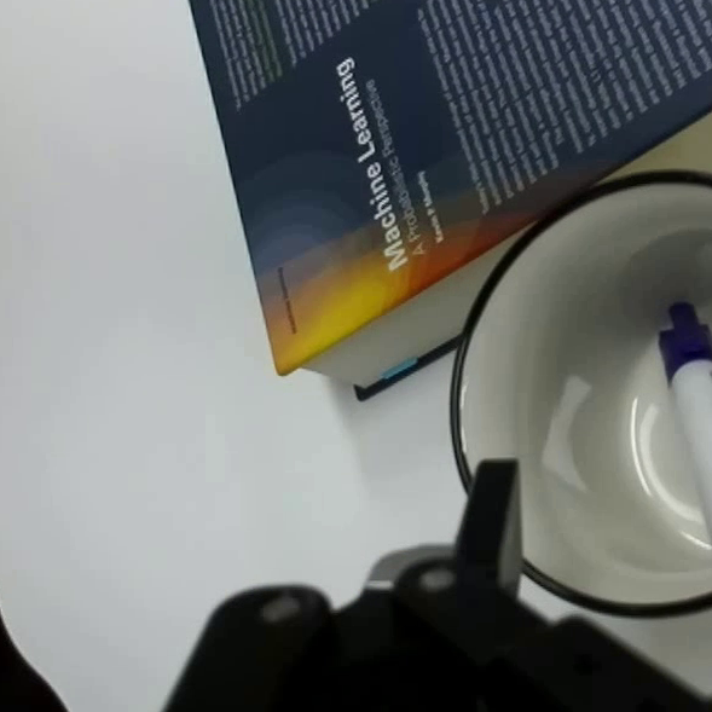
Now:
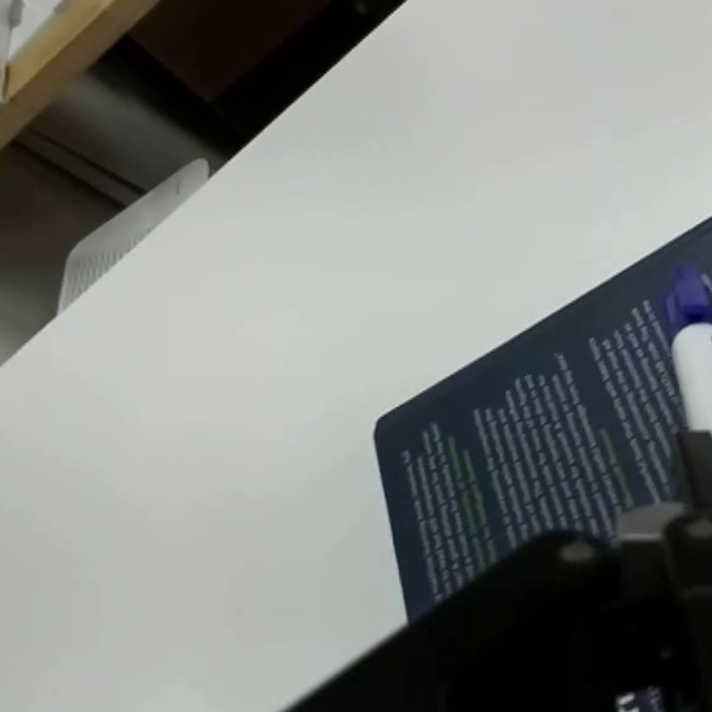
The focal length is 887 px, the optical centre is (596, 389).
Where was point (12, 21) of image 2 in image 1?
out of view
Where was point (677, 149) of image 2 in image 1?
out of view
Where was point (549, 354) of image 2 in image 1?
out of view
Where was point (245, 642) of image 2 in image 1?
[115, 153]
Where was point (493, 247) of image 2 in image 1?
out of view
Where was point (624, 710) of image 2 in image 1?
[353, 115]
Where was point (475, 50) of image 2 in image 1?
out of view
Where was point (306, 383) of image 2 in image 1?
out of view
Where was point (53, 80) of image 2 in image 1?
out of view
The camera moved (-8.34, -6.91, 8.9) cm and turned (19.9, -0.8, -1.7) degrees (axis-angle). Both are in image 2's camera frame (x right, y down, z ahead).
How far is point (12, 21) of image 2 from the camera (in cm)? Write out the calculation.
Match in image 1: out of view, so can't triangulate
Depth by eye ≈ 106.0 cm
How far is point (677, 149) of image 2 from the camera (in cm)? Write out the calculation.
Match in image 1: out of view, so can't triangulate
Depth by eye ≈ 37.4 cm
